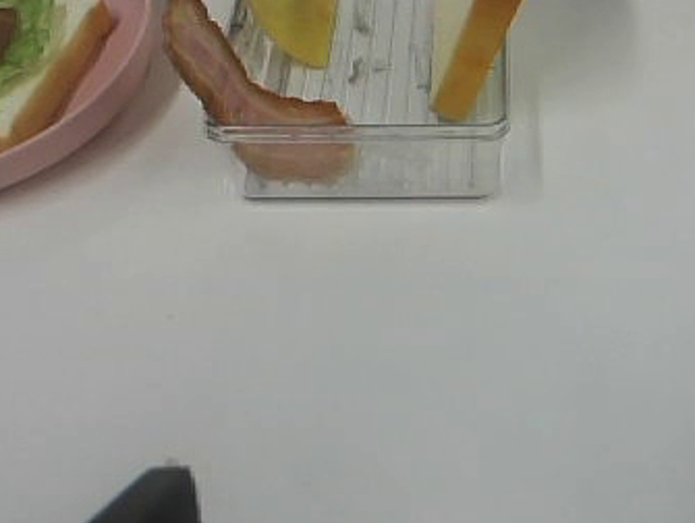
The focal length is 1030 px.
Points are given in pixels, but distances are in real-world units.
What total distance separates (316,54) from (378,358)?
0.626 feet

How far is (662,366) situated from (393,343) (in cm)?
10.8

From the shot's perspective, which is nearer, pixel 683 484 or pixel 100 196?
pixel 683 484

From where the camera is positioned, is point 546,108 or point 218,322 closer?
point 218,322

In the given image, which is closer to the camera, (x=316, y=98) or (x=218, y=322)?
(x=218, y=322)

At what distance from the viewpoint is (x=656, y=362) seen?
15.78 inches

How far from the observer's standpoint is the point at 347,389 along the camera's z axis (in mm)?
410

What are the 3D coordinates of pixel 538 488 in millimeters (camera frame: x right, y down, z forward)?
(69, 83, 373)

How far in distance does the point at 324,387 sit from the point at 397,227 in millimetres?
88

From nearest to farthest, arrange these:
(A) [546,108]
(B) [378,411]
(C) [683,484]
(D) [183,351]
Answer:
(C) [683,484] → (B) [378,411] → (D) [183,351] → (A) [546,108]

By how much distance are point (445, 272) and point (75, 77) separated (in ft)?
0.732

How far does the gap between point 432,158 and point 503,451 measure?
0.442ft

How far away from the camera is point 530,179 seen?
0.472m

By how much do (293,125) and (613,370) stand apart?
0.554 feet

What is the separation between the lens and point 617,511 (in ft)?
1.191

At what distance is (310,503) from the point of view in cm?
38.1

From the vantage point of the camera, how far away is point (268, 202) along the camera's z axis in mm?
482

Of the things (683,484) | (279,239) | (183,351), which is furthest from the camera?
(279,239)

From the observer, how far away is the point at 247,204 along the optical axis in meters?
0.482

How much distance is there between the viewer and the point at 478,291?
17.08 inches

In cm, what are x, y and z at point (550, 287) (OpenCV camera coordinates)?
(8.6, 1.1, 43.1)

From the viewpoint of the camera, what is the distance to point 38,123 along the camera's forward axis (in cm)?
51.3

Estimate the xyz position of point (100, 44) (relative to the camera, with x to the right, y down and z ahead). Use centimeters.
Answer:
(-12.7, -11.2, 55.4)
